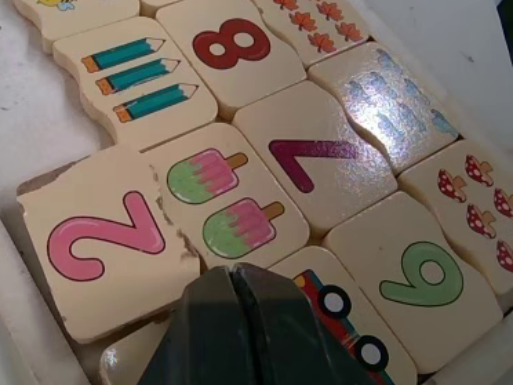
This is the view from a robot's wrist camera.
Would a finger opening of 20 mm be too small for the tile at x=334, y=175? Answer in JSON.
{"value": true}

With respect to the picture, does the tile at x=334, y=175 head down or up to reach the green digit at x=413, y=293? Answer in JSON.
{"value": "down"}

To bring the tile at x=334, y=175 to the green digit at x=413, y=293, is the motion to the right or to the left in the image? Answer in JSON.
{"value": "right"}

